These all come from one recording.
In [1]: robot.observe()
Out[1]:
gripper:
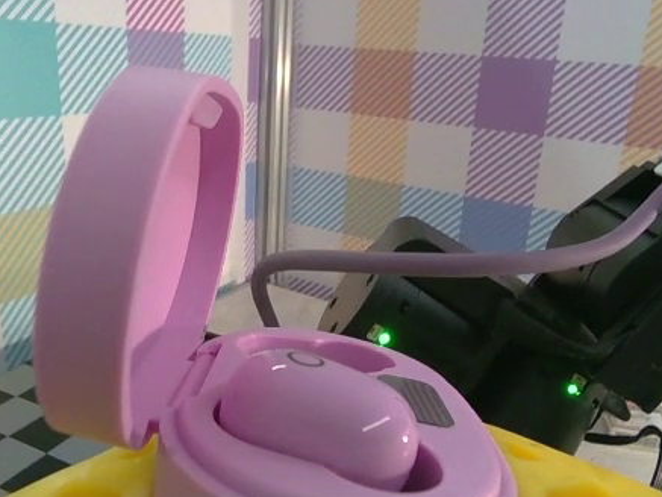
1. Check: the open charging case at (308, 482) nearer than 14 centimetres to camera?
yes
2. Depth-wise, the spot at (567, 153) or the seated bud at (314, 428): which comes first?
seated bud at (314, 428)
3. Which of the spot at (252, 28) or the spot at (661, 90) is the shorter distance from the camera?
spot at (661, 90)
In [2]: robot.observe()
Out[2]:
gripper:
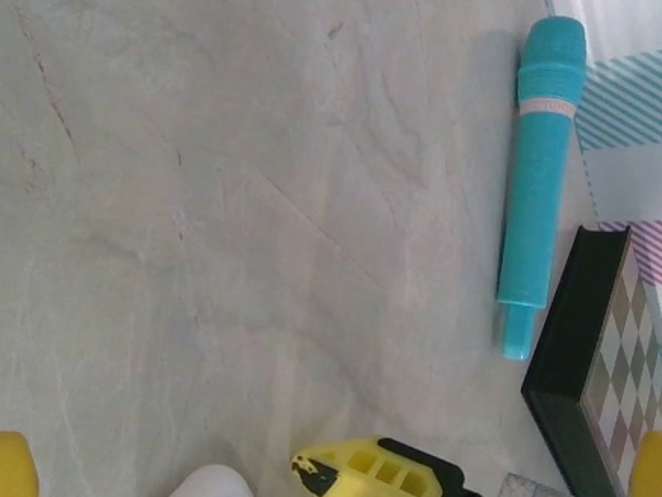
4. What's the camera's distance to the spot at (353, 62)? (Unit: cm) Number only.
28.7
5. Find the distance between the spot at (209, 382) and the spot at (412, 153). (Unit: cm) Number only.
17.1
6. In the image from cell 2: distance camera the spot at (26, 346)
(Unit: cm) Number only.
17.4
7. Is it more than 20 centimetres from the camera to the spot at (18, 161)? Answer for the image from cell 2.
no
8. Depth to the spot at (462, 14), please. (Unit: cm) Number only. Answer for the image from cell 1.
72.3
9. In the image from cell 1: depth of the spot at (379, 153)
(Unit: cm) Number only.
82.3
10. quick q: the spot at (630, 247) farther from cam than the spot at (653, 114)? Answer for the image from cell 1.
no
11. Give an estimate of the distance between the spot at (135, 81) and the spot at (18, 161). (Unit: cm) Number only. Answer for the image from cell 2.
4.8
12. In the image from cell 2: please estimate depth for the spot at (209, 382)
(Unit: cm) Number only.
22.6
